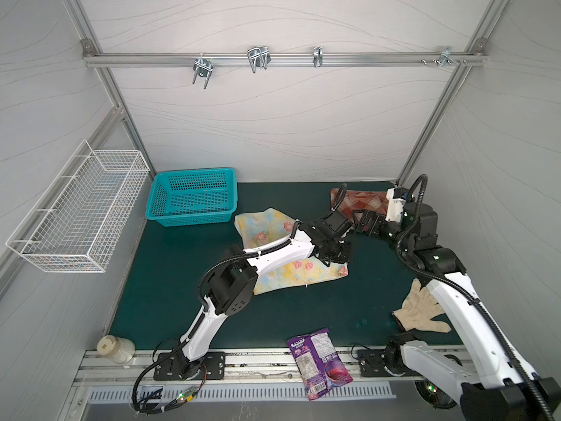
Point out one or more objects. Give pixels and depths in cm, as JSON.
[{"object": "teal plastic basket", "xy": [206, 197], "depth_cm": 118.1}]
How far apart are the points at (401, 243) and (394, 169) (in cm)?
76.9
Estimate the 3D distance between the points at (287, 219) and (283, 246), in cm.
50.1
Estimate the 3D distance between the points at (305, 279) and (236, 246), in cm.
45.5
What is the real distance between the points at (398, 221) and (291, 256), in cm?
29.3
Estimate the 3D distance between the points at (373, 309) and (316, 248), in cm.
41.6
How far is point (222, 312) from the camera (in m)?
0.535
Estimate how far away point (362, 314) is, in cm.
84.3
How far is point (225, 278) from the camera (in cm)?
54.9
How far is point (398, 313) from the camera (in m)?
0.849
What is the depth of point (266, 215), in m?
1.113
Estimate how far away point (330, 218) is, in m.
0.707
